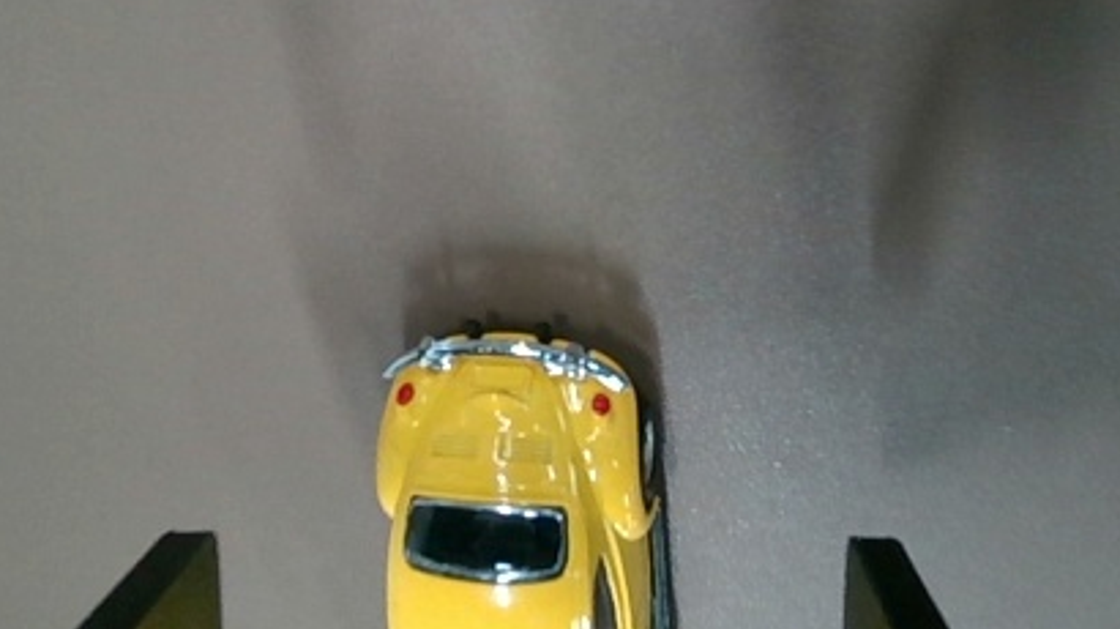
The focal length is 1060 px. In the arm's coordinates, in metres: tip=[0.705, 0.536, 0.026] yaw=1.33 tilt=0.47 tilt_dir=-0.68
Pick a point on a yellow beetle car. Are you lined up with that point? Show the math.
Yellow beetle car: at (531, 613)
Where the gripper would land: (537, 560)
Gap right in the picture ≈ 0.000 m
Gap up in the picture ≈ -0.005 m
Picture right, in the arm's axes = (cos(yaw), sin(yaw)) = (cos(1.33), sin(1.33)) = (0.238, 0.971)
Picture up, in the arm's axes = (-sin(yaw), cos(yaw)) = (-0.971, 0.238)
Move = gap right · picture right + gap up · picture up = 0.000 · (0.238, 0.971) + (-0.005) · (-0.971, 0.238) = (0.005, -0.001) m
New position = tip + move = (0.705, 0.536) + (0.005, -0.001) = (0.710, 0.535) m
Distance to move = √(0.005² + (-0.001)²) = 0.005 m
Lined up (within 0.02 m)? 0.005 < 0.02, so yes
